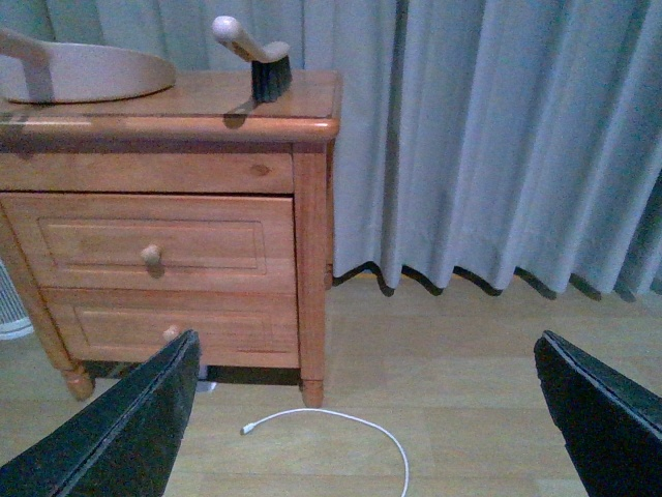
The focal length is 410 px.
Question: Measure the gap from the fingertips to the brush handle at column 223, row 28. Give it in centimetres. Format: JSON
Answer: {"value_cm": 44.5}

